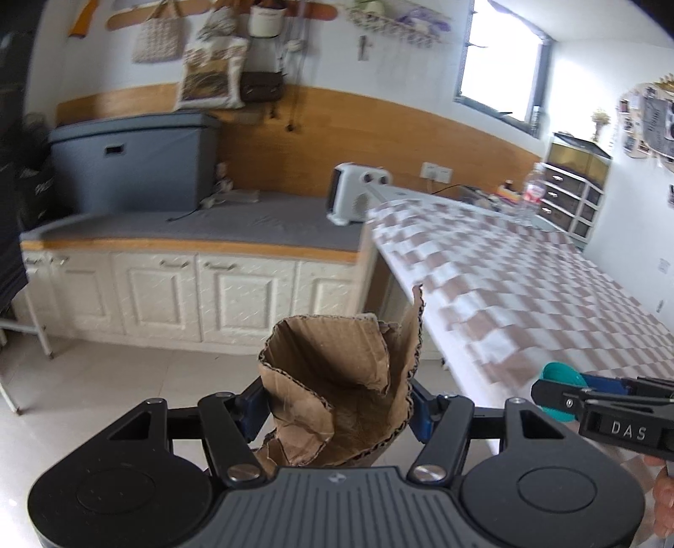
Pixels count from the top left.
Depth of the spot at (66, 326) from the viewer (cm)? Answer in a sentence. The spot at (66, 326) sits about 100.9 cm away.
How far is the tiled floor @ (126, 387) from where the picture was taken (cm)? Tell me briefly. Depth: 95.0 cm.
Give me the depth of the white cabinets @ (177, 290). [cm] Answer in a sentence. The camera is 101.6 cm from the white cabinets @ (177, 290).
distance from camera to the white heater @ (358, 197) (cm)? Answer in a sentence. It's roughly 110.4 cm from the lens.
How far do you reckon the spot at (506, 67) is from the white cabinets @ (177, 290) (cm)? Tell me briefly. Straight line: 205.9 cm.
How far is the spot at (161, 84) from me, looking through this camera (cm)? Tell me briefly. About 100.8 cm.
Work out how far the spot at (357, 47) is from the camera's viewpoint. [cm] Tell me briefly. Roughly 107.0 cm.
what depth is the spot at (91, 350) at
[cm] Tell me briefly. Looks like 103.6 cm.
